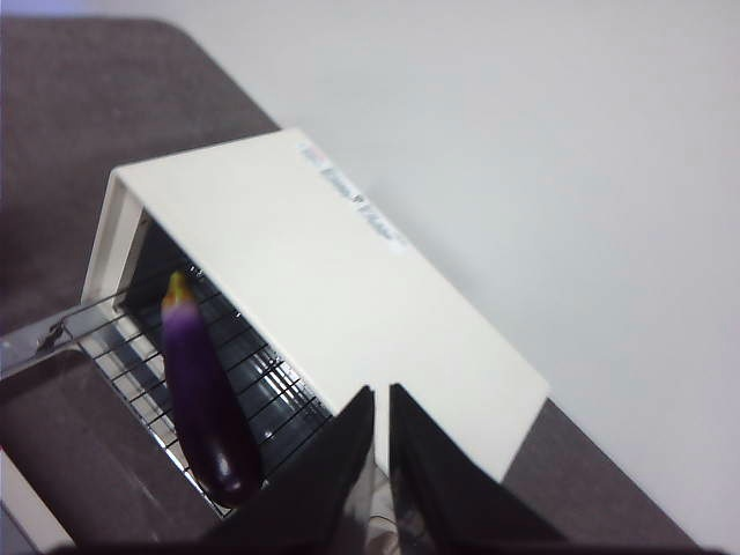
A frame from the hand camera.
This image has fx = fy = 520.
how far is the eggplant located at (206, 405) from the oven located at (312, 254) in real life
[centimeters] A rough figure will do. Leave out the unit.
14
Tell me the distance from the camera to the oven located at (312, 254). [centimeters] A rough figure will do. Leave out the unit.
43
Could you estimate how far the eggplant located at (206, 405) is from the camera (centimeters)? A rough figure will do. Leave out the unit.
41
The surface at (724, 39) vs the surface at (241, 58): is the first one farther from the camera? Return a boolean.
false
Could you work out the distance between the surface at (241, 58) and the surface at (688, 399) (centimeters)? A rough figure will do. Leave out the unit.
86
